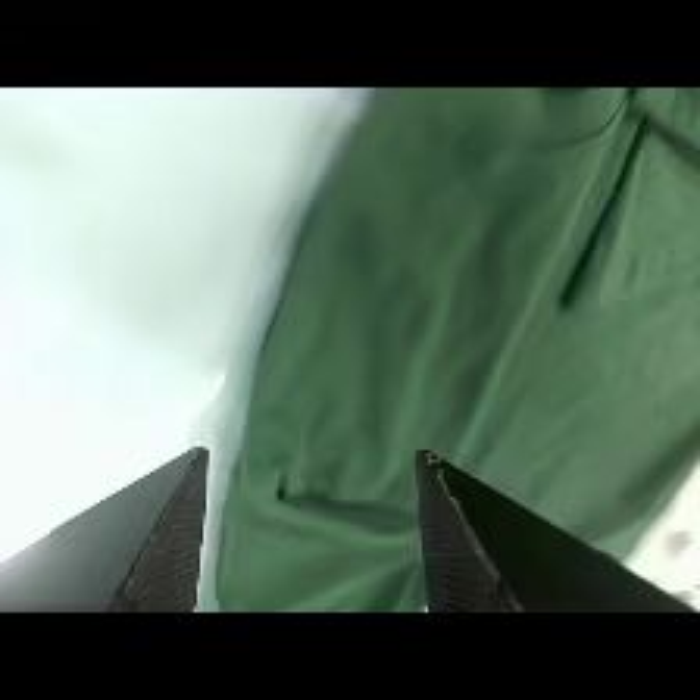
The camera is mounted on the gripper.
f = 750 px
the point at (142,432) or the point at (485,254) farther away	the point at (485,254)
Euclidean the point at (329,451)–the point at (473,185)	11.9 cm
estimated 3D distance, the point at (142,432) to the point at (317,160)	10.0 cm
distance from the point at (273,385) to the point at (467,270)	9.8 cm
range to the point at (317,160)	22.5 cm
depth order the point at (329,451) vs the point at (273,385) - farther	the point at (329,451)
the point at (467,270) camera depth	30.6 cm
